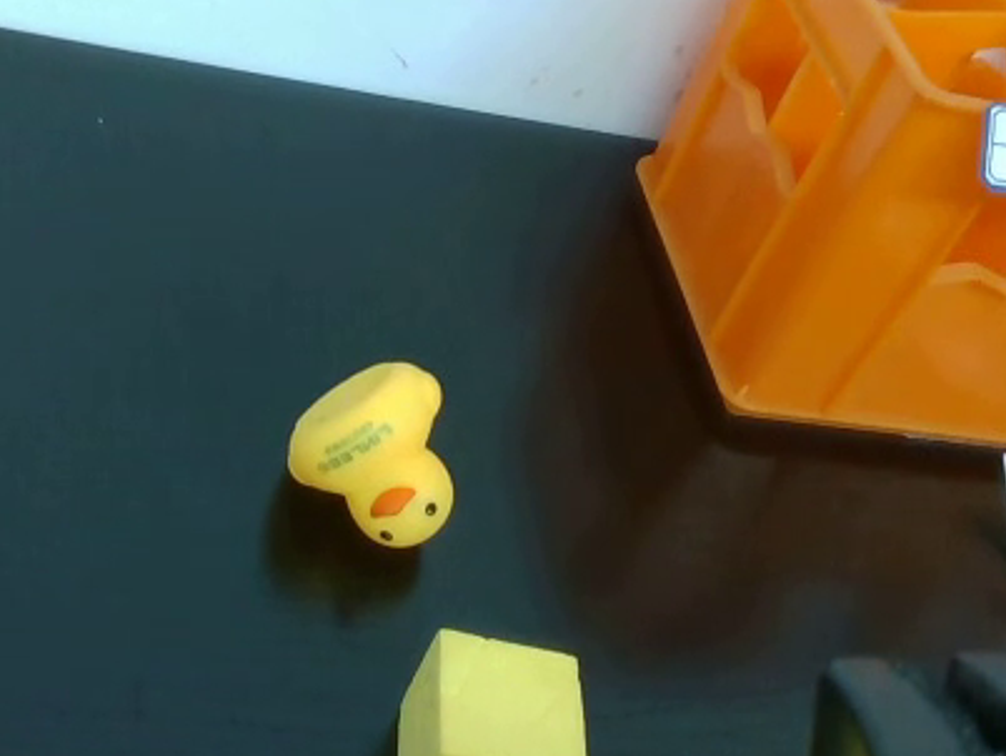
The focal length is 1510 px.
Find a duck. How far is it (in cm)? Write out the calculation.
Position in the image: (359, 444)
Edge pixels: (324, 395), (452, 496)
Apparent size = sqrt((452 - 324)^2 + (496 - 395)^2) = 163 px
Physical size ≈ 4.8 cm
Depth = focal length * physical size / apparent size = 1510 * 4.8 / 163 = 44.5 cm
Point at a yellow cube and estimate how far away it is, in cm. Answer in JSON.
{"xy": [491, 712], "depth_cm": 36.5}
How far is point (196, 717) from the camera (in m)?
0.39
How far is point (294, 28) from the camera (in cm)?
60.4
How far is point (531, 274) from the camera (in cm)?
56.7
